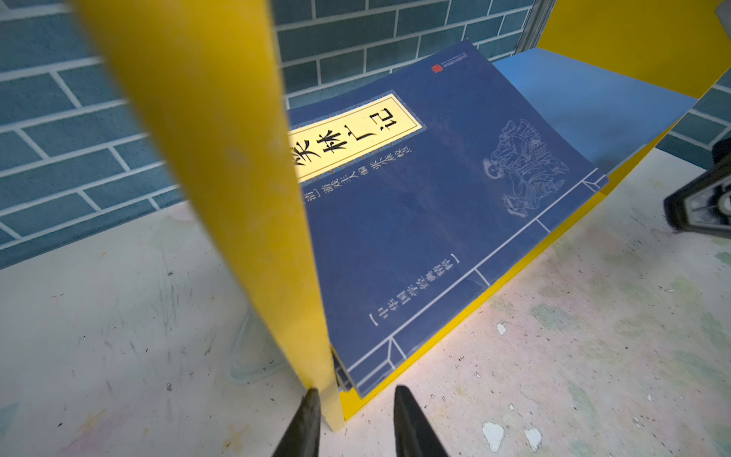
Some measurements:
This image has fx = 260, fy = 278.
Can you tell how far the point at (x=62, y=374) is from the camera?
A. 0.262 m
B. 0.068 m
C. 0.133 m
A
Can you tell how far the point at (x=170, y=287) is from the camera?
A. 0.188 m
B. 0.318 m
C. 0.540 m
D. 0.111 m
B
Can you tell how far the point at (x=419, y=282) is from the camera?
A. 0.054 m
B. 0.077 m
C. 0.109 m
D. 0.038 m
C
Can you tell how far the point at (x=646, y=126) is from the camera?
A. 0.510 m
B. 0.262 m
B
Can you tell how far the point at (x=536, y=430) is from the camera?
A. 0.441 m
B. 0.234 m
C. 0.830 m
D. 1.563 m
B
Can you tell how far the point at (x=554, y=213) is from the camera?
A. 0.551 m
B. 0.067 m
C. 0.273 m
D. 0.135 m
D
